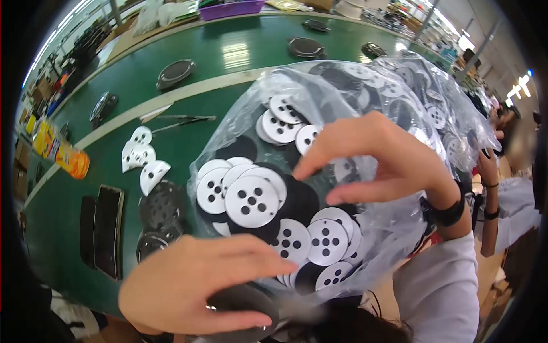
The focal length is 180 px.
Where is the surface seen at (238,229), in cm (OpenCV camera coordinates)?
(-4.9, 7.2, 19.8)

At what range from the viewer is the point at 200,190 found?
0.22 metres

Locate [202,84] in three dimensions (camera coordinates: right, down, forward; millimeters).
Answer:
(-156, -170, 305)

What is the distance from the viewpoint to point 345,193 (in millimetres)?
134

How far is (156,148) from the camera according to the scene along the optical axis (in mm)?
251

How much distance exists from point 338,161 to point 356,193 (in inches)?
5.29

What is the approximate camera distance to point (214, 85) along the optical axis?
0.31 m

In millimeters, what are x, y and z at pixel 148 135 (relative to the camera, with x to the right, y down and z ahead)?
(-242, -61, 255)

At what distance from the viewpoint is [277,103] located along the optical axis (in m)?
0.27

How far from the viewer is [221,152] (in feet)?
0.85

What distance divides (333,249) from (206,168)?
208 mm

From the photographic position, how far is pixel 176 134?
0.26 metres

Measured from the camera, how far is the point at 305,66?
11.38 inches

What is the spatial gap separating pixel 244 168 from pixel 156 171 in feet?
0.49

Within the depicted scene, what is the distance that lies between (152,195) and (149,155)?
0.07 m

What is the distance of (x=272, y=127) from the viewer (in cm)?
26.0
